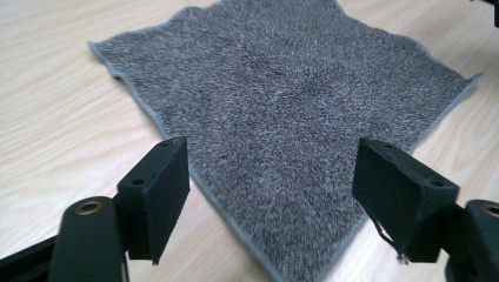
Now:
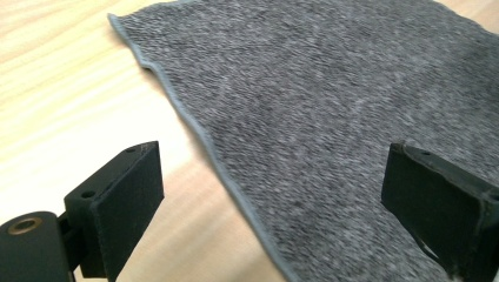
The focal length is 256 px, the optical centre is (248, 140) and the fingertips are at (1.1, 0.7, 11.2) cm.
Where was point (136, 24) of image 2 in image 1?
[109, 47]
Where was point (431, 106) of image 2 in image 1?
[342, 94]
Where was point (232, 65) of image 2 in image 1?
[181, 71]
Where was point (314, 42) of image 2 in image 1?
[242, 46]
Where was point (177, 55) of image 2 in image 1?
[140, 67]
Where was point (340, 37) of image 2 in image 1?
[266, 45]
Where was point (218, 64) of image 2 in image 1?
[171, 71]
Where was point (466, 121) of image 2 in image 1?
[368, 103]
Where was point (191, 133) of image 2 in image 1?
[146, 116]
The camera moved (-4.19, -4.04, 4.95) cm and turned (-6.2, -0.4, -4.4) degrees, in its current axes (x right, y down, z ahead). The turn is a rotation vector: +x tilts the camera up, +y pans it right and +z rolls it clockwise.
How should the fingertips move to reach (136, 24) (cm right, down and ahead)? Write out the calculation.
Match in image 1: (109, 47)
Lens distortion: small, but there's too little parallax to triangulate reliably
Depth by eye ~ 18.0 cm
Right of the camera = (x - centre x) * depth / focal length = (136 - 248) * 18.0 / 256 = -7.9 cm
Down from the camera = (y - centre y) * depth / focal length = (24 - 140) * 18.0 / 256 = -8.2 cm
Offset = (right, down, depth) - fingertips = (-7.9, -8.2, 18.0) - (1.1, 0.7, 11.2) = (-9.0, -8.9, 6.8) cm
Between the fingers? no
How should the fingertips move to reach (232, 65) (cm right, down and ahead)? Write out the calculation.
Match in image 1: (181, 71)
Lens distortion: small
Without the rotation = (181, 71) rotated by (6.2, 0.4, 4.4) degrees = (187, 35)
Shift in x = 187 - 232 = -45 px
Pixels from centre = 187 - 248 = -61 px
Depth = (focal length * move right - pixels from centre * move ahead) / shift = (256 * (-4.19) - (-61) * 4.95) / (-45) = (-1072.64 - (-301.95)) / (-45) = -770.69 / (-45) = 17.1 cm
Right of the camera = (x - centre x) * depth / focal length = (232 - 248) * 17.1 / 256 = -1.1 cm
Down from the camera = (y - centre y) * depth / focal length = (65 - 140) * 17.1 / 256 = -5.0 cm
Offset = (right, down, depth) - fingertips = (-1.1, -5.0, 17.1) - (1.1, 0.7, 11.2) = (-2.2, -5.7, 5.9) cm
Between the fingers? no
